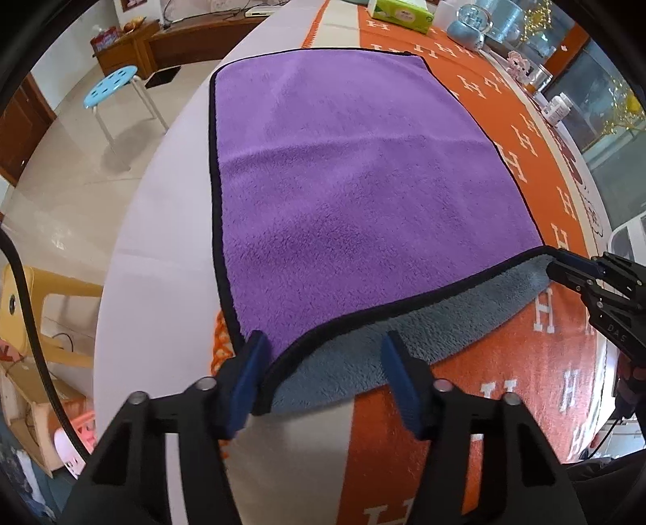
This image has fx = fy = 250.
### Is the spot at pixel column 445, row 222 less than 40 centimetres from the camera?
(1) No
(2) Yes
(2)

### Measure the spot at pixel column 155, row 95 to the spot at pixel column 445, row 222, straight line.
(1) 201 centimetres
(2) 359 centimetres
(1)

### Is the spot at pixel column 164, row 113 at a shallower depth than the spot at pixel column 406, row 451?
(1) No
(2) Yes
(1)

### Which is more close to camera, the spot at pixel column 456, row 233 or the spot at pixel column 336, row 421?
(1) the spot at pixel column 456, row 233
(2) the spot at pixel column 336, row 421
(2)

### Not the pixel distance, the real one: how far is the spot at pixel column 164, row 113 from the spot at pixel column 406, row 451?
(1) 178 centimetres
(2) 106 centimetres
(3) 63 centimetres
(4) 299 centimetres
(1)

